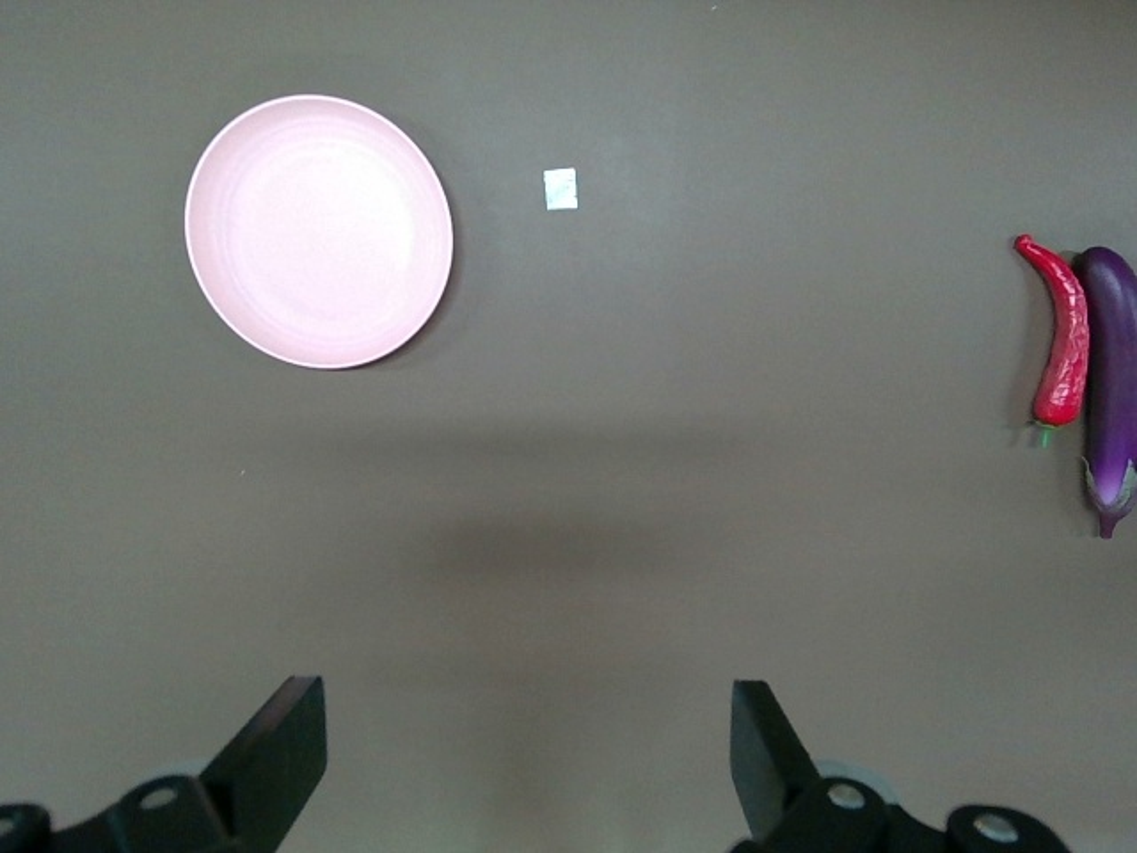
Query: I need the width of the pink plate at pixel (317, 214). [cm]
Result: about 19.8 cm
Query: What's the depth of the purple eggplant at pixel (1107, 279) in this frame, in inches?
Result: about 21.1 in
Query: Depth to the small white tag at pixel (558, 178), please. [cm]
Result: about 53.2 cm
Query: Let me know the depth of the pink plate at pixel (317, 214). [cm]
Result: about 53.0 cm
